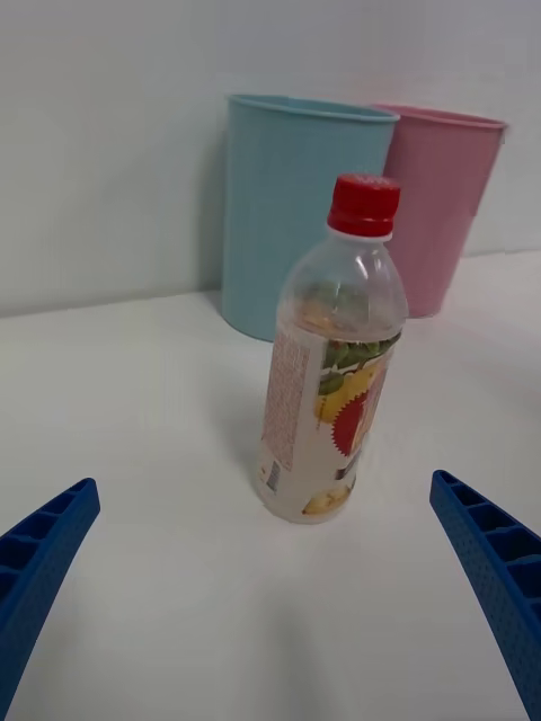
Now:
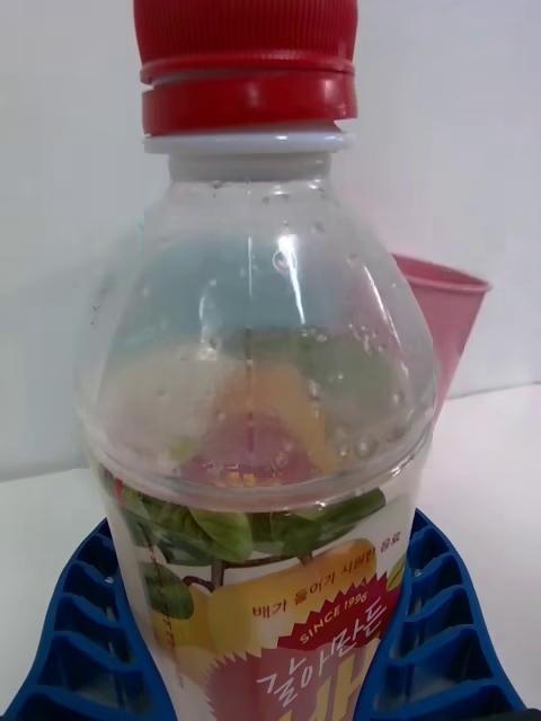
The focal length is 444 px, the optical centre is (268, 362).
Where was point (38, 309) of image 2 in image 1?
[162, 159]
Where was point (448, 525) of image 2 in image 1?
[470, 327]
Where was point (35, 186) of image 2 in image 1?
[158, 58]
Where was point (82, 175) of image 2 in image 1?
[189, 46]
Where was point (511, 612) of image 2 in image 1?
[511, 370]
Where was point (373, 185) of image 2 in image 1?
[416, 41]
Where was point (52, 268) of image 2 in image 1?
[170, 126]
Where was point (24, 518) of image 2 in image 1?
[163, 315]
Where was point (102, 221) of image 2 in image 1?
[203, 85]
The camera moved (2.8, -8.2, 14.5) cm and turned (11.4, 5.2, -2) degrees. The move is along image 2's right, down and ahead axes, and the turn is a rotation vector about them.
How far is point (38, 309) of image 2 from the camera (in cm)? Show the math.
Same point in image 1: (162, 159)
Lens distortion: small
With the camera's turn undone = (162, 159) rotated by (-11.4, -5.2, 2) degrees = (132, 251)
Disparity in x = 132 - 38 = 94 px
Pixels from centre = 132 - 268 = -136 px
Depth = (focal length * move right - pixels from centre * move ahead) / disparity = (444 * 2.8 - (-136) * 14.5) / 94 = (1243.2 - (-1972)) / 94 = 3215.2 / 94 = 34.2 cm
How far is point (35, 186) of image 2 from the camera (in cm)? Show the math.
Same point in image 1: (158, 58)
Lens distortion: small
With the camera's turn undone = (158, 58) rotated by (-11.4, -5.2, 2) degrees = (137, 164)
Disparity in x = 137 - 35 = 102 px
Pixels from centre = 137 - 268 = -131 px
Depth = (focal length * move right - pixels from centre * move ahead) / disparity = (444 * 2.8 - (-131) * 14.5) / 102 = (1243.2 - (-1899.5)) / 102 = 3142.7 / 102 = 30.8 cm
